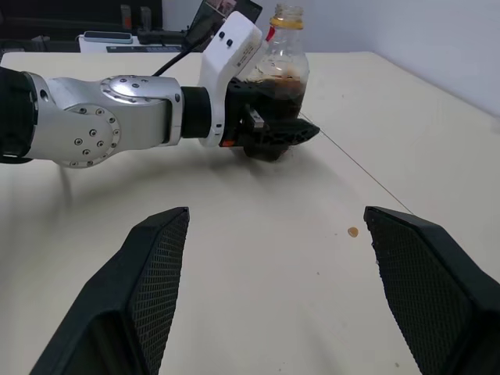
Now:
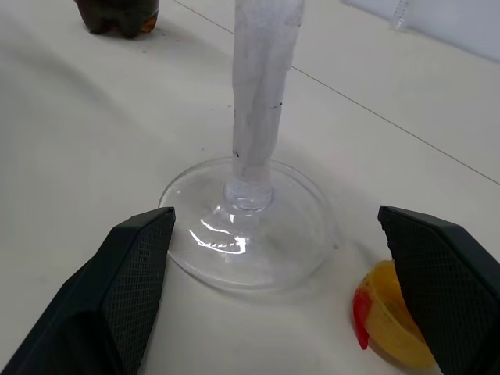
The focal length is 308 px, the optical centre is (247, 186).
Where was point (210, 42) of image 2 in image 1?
[334, 165]
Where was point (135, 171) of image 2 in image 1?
[294, 288]
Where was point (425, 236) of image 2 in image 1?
on the gripper
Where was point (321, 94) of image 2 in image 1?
hidden
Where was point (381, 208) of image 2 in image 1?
on the gripper
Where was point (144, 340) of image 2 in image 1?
on the gripper
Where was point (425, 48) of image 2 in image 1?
out of view
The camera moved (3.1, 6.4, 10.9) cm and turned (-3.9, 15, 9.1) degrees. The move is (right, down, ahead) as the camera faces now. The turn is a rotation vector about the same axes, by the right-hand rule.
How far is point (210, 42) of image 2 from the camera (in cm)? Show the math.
Match in image 1: (334, 165)
Lens distortion: small
With the camera's turn undone = (334, 165) rotated by (3.9, -15, -9.1) degrees = (246, 138)
Parallax in y = 138 - 42 = 96 px
Pixels from centre = 138 - 186 = -48 px
Depth = (focal length * move down - pixels from centre * move ahead) / parallax = (308 * 6.4 - (-48) * 10.9) / 96 = (1971.2 - (-523.2)) / 96 = 2494.4 / 96 = 26.0 cm
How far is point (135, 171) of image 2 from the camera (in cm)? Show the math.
Match in image 1: (294, 288)
Lens distortion: small
With the camera's turn undone = (294, 288) rotated by (3.9, -15, -9.1) degrees = (227, 262)
Parallax in x = 227 - 135 = 92 px
Pixels from centre = 227 - 247 = -20 px
Depth = (focal length * move right - pixels from centre * move ahead) / parallax = (308 * 3.1 - (-20) * 10.9) / 92 = (954.8 - (-218)) / 92 = 1172.8 / 92 = 12.7 cm
